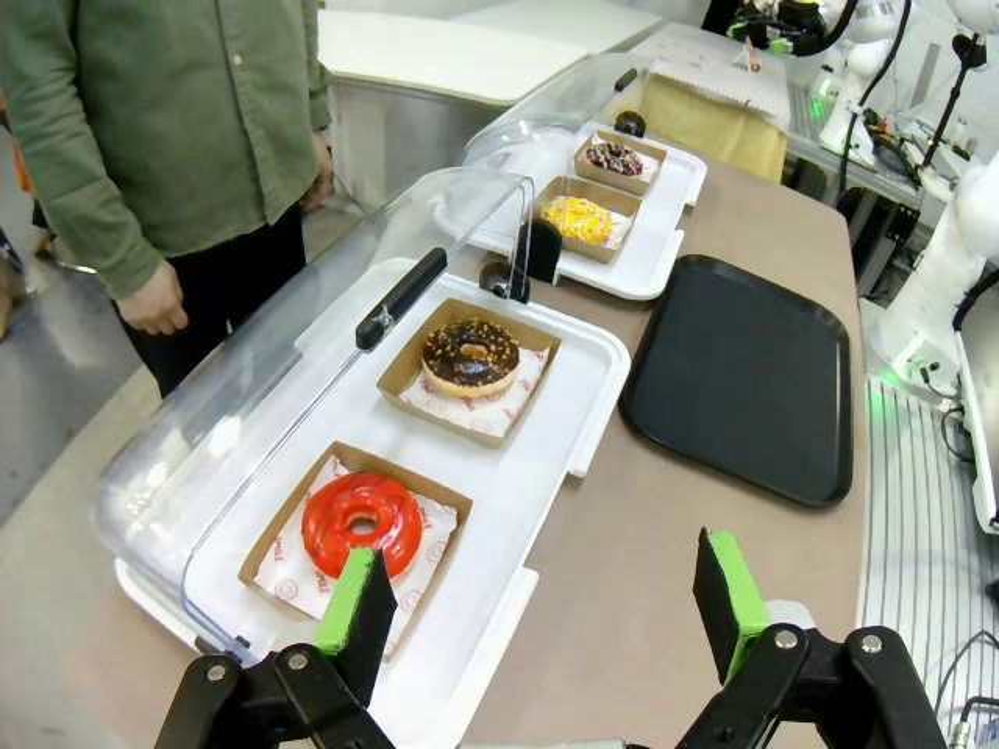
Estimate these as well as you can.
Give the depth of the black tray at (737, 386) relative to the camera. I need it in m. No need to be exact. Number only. 0.59
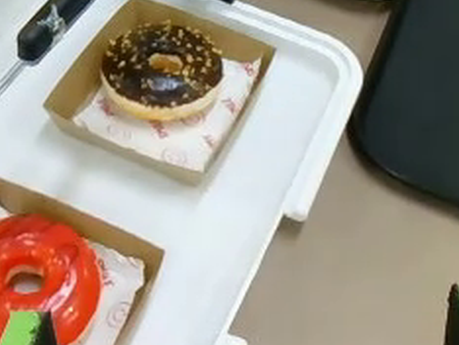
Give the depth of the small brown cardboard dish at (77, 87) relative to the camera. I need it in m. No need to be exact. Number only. 0.52
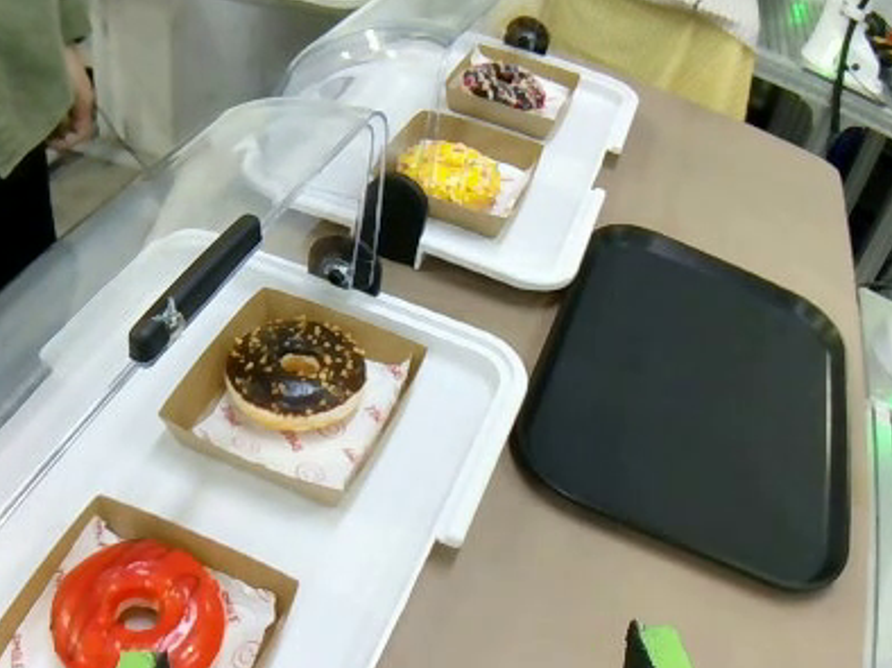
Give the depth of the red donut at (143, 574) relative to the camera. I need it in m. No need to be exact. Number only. 0.41
